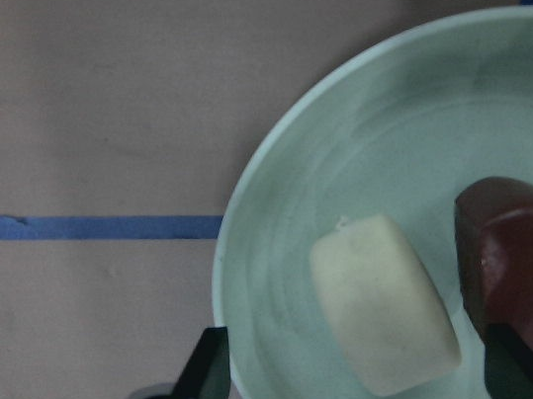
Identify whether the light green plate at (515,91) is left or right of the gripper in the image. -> right
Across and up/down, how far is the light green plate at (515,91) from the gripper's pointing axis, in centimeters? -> 5.6 to the right; 8.7 up
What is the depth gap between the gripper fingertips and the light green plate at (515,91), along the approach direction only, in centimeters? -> 0.8
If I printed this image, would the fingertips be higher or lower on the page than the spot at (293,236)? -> lower
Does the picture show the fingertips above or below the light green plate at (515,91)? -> below
